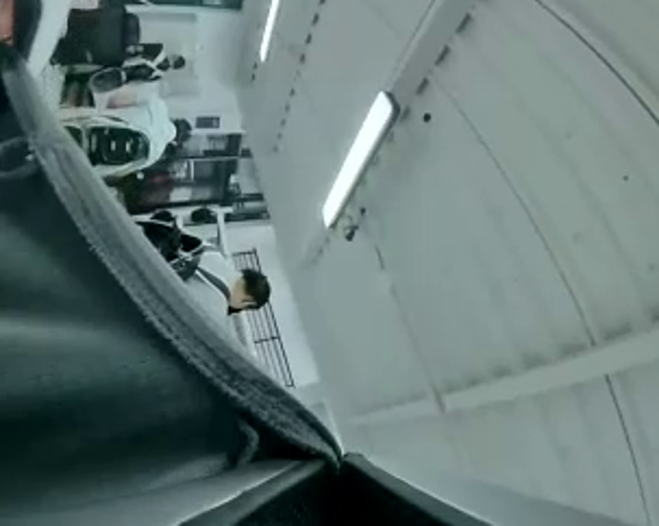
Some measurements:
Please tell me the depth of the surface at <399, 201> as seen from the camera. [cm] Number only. 239.8
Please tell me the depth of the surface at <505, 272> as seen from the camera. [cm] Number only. 165.0
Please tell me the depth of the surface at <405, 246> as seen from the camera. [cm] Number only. 238.7
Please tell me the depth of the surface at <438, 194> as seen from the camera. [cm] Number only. 204.5
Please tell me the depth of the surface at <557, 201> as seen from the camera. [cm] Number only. 135.3
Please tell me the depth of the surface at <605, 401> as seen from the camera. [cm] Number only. 114.3
